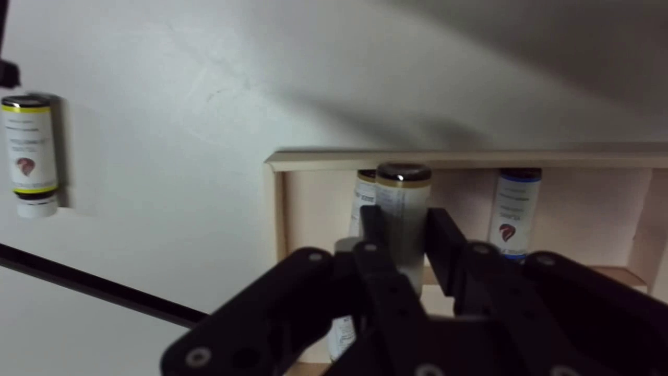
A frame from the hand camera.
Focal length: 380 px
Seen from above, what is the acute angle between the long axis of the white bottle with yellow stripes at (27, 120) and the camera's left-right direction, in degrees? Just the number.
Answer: 83
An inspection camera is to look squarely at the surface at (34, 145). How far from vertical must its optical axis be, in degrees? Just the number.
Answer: 33
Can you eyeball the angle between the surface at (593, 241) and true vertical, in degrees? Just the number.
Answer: 89
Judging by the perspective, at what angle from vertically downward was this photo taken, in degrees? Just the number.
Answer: 18
